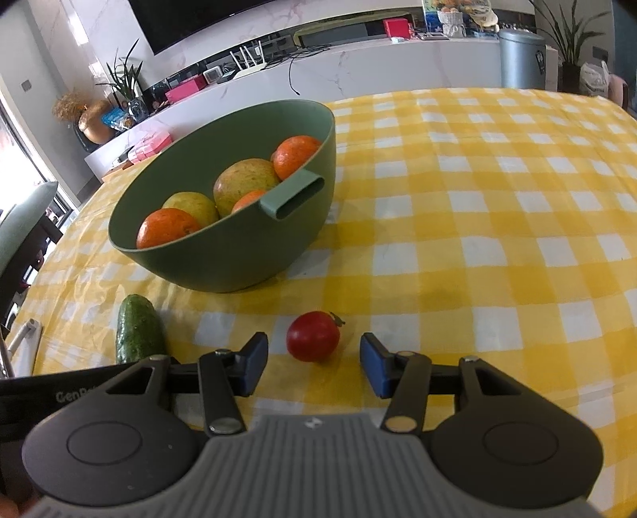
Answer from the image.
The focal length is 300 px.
Is the red tomato farther from the camera than the cucumber, or is it the other way around? Answer: the cucumber
The red tomato: how wide? A rough figure will do. Don't use digits. Answer: three centimetres
The grey bin is how far from the camera? A rough figure will do. Don't use digits. Answer: eighty-five centimetres
What distance separates the red tomato at (313, 336) from the cucumber at (137, 328)? A rough figure will do. Don't use digits. Answer: thirteen centimetres
Measure the white counter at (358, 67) to the grey bin at (521, 60), straight line. A rough figure will do. Don't use digits. Answer: eighty-four centimetres
